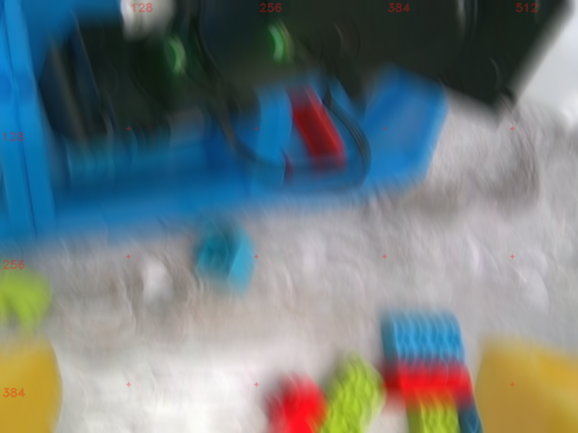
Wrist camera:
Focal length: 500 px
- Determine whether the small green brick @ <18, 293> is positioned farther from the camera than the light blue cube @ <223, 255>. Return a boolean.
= false
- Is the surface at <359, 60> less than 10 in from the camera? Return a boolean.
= true
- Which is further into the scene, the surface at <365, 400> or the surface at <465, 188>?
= surface at <465, 188>
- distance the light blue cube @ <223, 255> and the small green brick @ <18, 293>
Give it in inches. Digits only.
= 5.4
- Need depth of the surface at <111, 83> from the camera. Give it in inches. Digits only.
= 9.4
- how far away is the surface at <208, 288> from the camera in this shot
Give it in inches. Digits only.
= 14.8
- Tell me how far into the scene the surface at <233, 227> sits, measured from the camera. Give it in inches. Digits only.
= 15.8
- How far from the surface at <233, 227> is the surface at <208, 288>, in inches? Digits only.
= 2.1
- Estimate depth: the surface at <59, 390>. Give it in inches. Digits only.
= 3.8
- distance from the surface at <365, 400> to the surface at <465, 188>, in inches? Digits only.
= 10.0
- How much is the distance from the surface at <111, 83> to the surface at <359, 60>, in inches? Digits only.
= 5.3
